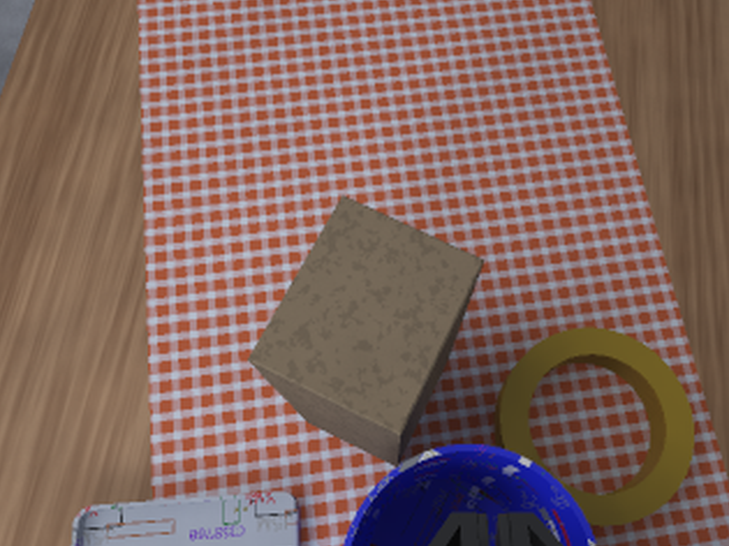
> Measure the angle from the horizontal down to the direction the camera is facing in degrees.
70°.
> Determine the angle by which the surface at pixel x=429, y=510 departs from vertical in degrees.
90°.
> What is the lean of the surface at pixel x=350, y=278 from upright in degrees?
90°.
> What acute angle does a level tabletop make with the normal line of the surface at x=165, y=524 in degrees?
90°.
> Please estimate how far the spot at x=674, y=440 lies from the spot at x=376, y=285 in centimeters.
22.0cm.
